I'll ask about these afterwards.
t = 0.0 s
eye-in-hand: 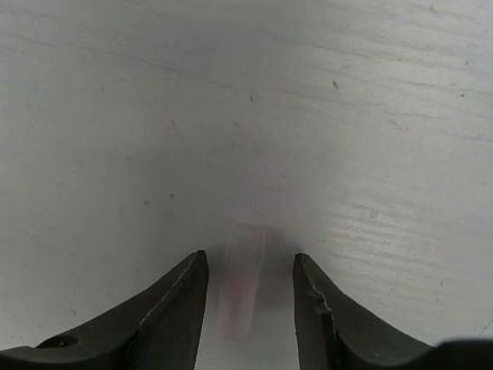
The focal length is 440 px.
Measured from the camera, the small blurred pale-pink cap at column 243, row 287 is 15.1 centimetres away.
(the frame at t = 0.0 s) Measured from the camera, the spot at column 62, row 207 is 14.5 centimetres away.
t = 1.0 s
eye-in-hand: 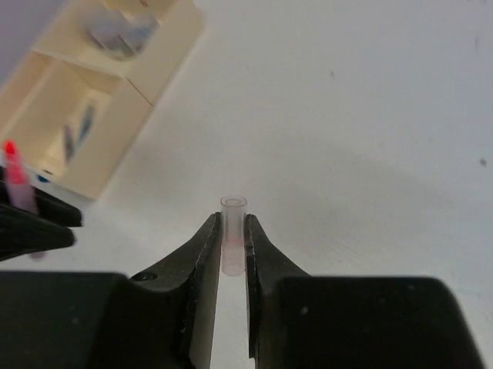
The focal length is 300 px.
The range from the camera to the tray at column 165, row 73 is 46.2 centimetres.
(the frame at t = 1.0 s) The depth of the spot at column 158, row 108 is 47.1 centimetres.
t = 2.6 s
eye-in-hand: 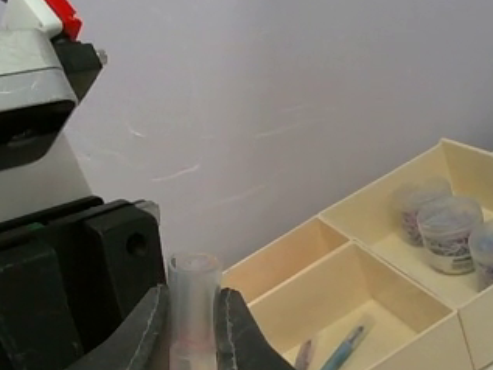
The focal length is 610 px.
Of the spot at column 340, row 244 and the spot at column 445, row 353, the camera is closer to the spot at column 445, row 353.
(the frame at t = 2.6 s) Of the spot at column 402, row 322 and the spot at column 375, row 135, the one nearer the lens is the spot at column 402, row 322.
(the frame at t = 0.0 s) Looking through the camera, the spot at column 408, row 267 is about 14.7 centimetres away.
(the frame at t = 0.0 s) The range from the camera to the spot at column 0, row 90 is 13.6 centimetres.
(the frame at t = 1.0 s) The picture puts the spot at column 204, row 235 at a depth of 11.3 centimetres.
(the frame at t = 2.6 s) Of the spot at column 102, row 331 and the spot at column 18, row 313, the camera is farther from the spot at column 102, row 331.
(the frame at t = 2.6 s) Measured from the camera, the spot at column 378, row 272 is 55.3 centimetres away.
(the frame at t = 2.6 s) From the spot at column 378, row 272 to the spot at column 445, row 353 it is 11.4 centimetres.
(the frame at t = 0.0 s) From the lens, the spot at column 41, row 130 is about 13.9 centimetres away.
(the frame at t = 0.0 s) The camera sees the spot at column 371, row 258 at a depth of 14.7 centimetres.
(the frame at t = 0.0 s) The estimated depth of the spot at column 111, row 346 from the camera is 6.9 centimetres.
